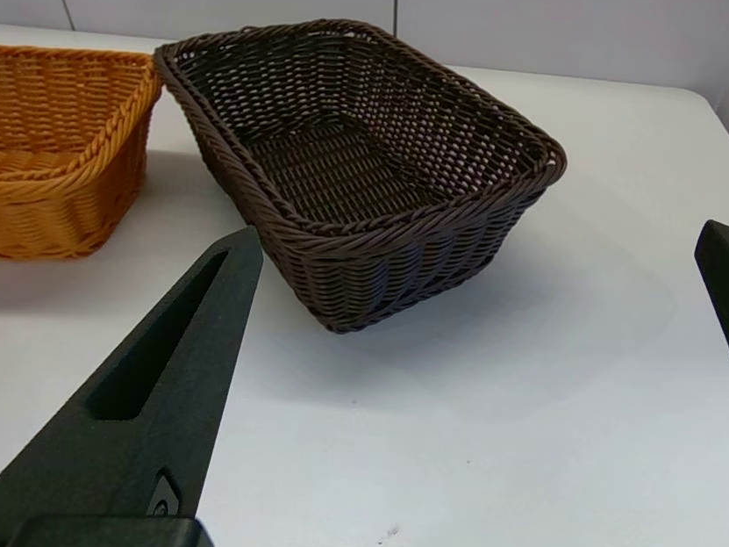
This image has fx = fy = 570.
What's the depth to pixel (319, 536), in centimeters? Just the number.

31.8

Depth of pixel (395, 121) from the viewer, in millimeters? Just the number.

576

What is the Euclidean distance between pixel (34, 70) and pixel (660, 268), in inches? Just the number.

24.0

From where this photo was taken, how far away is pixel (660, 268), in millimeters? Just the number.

474

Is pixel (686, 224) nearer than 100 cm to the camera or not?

Yes.

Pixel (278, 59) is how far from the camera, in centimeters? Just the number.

58.3

